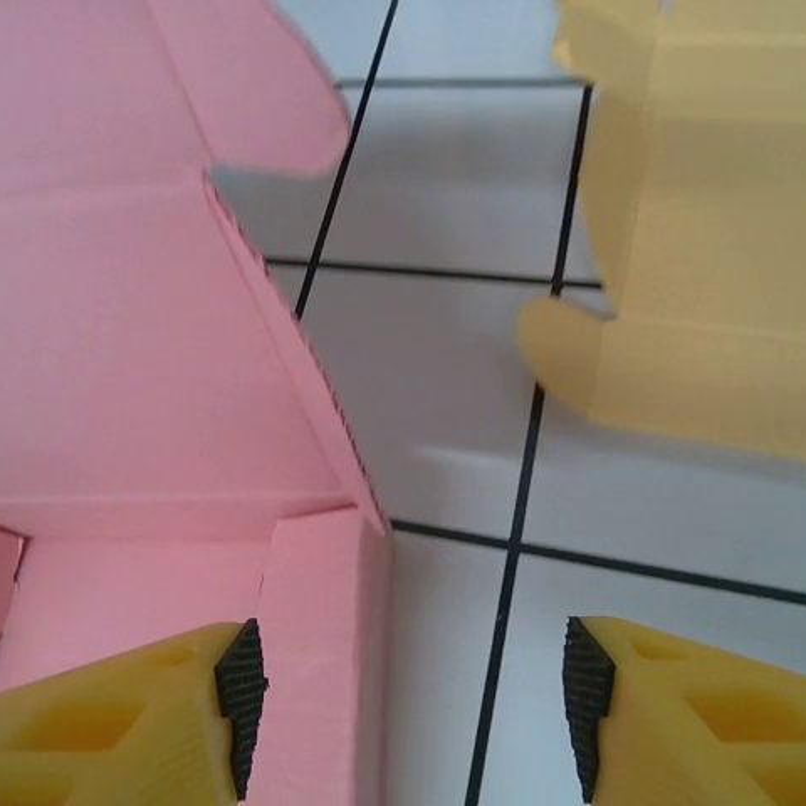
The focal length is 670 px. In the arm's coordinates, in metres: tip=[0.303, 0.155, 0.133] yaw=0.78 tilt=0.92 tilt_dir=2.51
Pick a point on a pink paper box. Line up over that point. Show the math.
Pink paper box: pixel (89, 370)
Where the gripper would land: (495, 691)
Error right in the image ≈ -0.087 m
Error up in the image ≈ 0.072 m
Image right, in the arm's axes = (cos(yaw), sin(yaw)) = (cos(0.78), sin(0.78)) = (0.711, 0.703)
Image up, in the arm's axes = (-sin(yaw), cos(yaw)) = (-0.703, 0.711)
Move = error right × image right + error up × image up = -0.087 × (0.711, 0.703) + 0.072 × (-0.703, 0.711) = (-0.112, -0.010) m
Target = tip + move = (0.303, 0.155) + (-0.112, -0.010) = (0.191, 0.145) m
Distance to move = √((-0.112)² + (-0.010)²) = 0.112 m
Already lined up (within 0.02 m)? 0.112 ≥ 0.02, so no
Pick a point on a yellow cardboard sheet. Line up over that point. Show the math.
Yellow cardboard sheet: pixel (758, 175)
Where the gripper would land: (495, 691)
Error right in the image ≈ 0.111 m
Error up in the image ≈ 0.174 m
Image right, in the arm's axes = (cos(yaw), sin(yaw)) = (cos(0.78), sin(0.78)) = (0.711, 0.703)
Image up, in the arm's axes = (-sin(yaw), cos(yaw)) = (-0.703, 0.711)
Move = error right × image right + error up × image up = 0.111 × (0.711, 0.703) + 0.174 × (-0.703, 0.711) = (-0.043, 0.202) m
Target = tip + move = (0.303, 0.155) + (-0.043, 0.202) = (0.260, 0.357) m
Distance to move = √((-0.043)² + 0.202²) = 0.207 m
Already lined up (within 0.02 m)? 0.207 ≥ 0.02, so no
